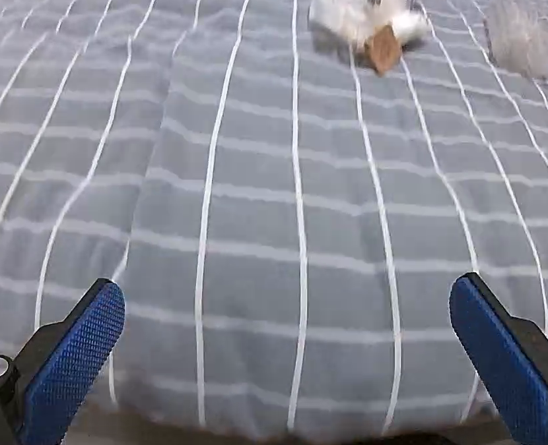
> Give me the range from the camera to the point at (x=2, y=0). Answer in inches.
Somewhere near 14.6 inches.
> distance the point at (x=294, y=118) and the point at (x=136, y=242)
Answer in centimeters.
It comes to 13.2 centimeters.
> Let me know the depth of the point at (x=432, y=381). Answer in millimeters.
About 184 millimeters from the camera.
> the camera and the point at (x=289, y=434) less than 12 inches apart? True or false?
True
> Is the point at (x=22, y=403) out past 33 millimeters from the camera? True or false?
True
